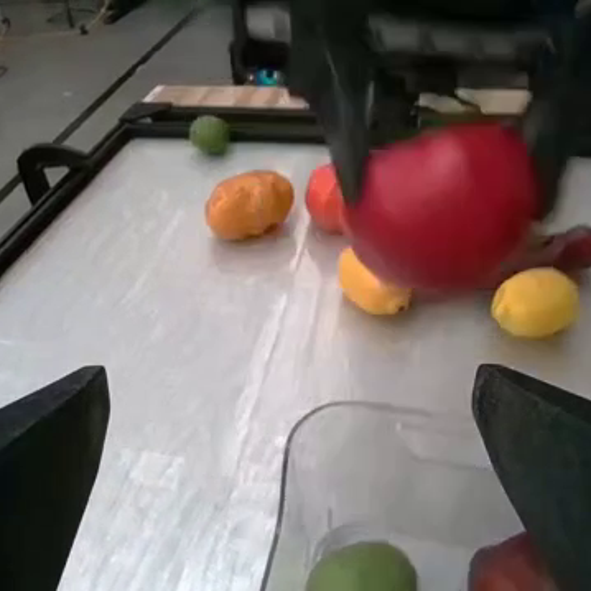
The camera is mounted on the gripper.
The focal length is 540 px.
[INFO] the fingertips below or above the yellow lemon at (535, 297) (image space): Below
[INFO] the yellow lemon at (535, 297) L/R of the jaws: Right
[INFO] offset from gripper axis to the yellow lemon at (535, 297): Right 20 cm, down 8 cm
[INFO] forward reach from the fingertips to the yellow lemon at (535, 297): 27 cm
